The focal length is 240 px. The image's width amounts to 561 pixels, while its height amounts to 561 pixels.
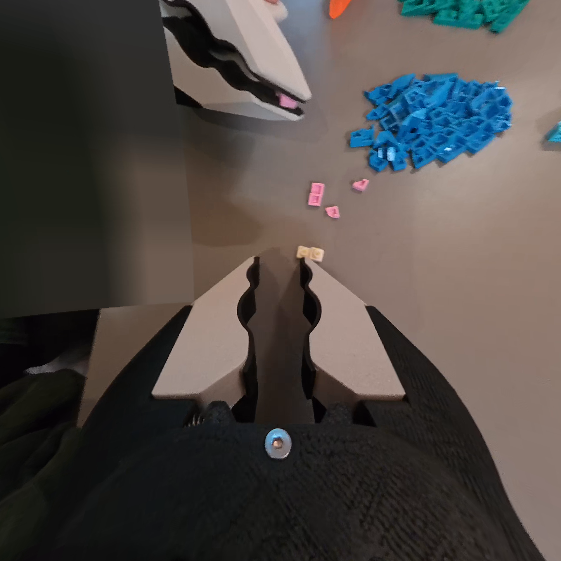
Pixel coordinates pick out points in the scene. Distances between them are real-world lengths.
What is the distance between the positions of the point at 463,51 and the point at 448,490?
0.868 feet

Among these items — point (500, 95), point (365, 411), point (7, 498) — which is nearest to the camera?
point (365, 411)

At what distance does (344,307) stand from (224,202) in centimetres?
12.8

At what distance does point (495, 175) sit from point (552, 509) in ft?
0.57

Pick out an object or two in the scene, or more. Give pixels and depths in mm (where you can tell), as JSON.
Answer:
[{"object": "cream plate", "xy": [310, 252]}, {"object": "grey tabletop", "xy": [425, 273], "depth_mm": 141}]

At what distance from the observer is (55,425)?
6.72 inches

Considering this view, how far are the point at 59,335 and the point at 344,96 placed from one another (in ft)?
1.09

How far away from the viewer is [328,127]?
177 millimetres

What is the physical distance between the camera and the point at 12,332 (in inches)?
6.85

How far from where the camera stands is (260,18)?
10.1cm

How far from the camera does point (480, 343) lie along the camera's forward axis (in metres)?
0.13

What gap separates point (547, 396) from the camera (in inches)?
4.61

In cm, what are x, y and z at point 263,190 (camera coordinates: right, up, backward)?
(-1.2, 6.7, -17.4)

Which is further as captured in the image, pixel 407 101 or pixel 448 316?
pixel 407 101

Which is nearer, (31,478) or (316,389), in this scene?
(316,389)

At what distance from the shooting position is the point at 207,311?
0.302ft

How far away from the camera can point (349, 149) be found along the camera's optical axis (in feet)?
0.56

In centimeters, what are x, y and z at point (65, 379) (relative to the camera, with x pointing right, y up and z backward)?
(-17.8, -8.2, -19.5)
